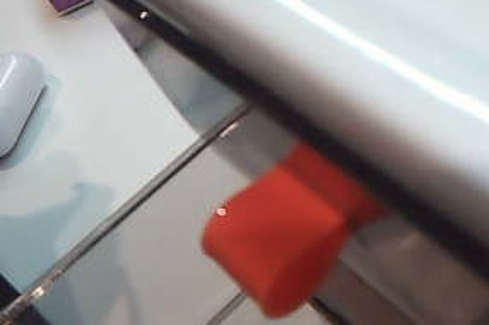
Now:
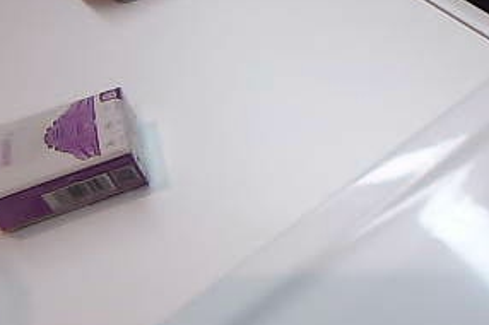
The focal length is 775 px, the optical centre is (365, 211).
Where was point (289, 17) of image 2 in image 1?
out of view
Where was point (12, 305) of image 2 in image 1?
[74, 71]
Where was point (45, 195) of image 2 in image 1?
out of view
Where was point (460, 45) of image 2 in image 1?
out of view
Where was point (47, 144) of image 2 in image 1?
out of view
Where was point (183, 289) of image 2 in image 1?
hidden
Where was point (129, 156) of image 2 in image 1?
out of view
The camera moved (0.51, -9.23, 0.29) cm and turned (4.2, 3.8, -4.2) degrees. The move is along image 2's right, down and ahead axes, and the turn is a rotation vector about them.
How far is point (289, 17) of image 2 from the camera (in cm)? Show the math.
Match in image 1: out of view, so can't triangulate
Estimated depth ≈ 46.6 cm
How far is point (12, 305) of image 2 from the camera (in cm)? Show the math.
Match in image 1: (74, 71)
Lens distortion: small
Corrected for the turn = (74, 71) rotated by (-4.2, -3.8, 4.2) degrees = (27, 103)
Disparity in y = 103 - 305 = -202 px
Pixels from centre = 103 - 211 = -108 px
Depth = (focal length × move down - pixels from centre × move ahead) / disparity = (775 × (-9.23) - (-108) × 0.29) / (-202) = (-7153.25 - (-31.32)) / (-202) = -7121.93 / (-202) = 35.3 cm
